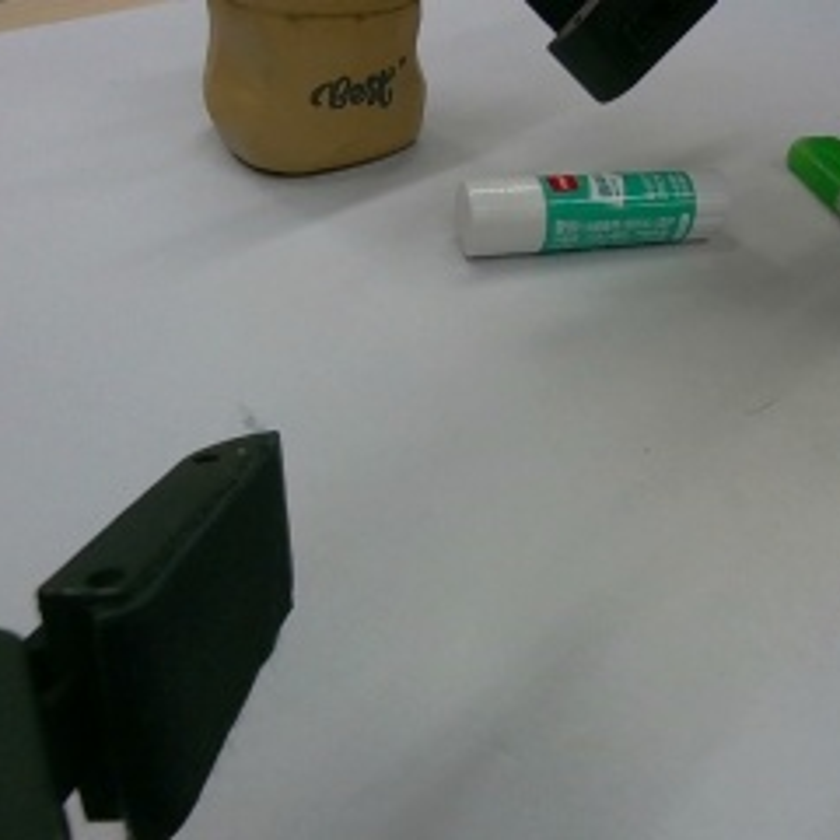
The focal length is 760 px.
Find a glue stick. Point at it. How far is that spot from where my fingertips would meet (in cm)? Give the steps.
Where the fingertips would meet: at (579, 470), depth ≈ 11.4 cm
Glue stick: at (526, 215), depth ≈ 25.3 cm
Ahead = object depth - fingertip depth = 25.3 - 11.4 = 13.9 cm
Right of the fingertips ≈ -0.6 cm
Down from the fingertips ≈ -7.6 cm
Distance = sqrt(ahead^2 + right^2 + down^2) = sqrt(13.9^2 + (-0.6)^2 + (-7.6)^2) = 15.9 cm
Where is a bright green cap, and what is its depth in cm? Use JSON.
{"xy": [831, 166], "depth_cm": 31.7}
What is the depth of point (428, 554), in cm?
18.4
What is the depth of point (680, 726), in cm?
16.2
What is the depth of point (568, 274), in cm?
26.7
